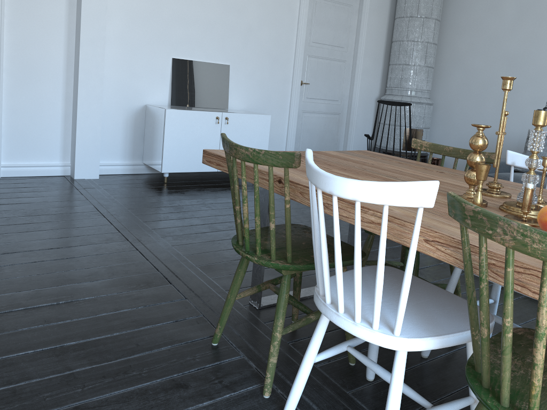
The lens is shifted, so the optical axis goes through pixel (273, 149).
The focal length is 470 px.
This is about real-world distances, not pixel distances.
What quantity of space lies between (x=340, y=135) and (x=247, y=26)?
2.08m

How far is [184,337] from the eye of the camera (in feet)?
6.11

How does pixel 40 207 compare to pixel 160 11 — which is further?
pixel 160 11

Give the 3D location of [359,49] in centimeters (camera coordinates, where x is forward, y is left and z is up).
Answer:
(641, -117, 135)

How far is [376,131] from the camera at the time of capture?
6.89 metres

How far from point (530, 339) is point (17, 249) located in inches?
98.7

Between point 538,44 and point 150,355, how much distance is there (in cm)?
554

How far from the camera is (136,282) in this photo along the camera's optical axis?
2327 mm

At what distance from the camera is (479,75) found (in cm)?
610

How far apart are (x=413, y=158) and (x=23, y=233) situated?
3667 millimetres

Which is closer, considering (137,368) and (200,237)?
(137,368)

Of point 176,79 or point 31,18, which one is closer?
point 31,18

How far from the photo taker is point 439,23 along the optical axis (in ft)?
21.1

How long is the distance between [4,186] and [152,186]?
1.22 m

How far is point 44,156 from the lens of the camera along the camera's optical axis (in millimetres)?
4416

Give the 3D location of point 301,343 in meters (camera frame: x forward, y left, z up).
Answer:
(1.90, -0.11, -0.79)

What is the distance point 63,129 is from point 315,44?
323 cm

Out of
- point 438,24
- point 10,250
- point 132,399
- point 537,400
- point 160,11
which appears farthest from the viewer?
point 438,24

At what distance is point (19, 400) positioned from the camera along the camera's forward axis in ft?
4.69

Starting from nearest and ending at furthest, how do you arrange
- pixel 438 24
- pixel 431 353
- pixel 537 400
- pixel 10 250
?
pixel 537 400, pixel 431 353, pixel 10 250, pixel 438 24

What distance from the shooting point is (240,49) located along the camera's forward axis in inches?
213

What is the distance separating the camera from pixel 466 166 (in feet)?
7.21

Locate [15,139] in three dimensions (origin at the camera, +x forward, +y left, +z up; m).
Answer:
(4.26, 2.34, 0.08)
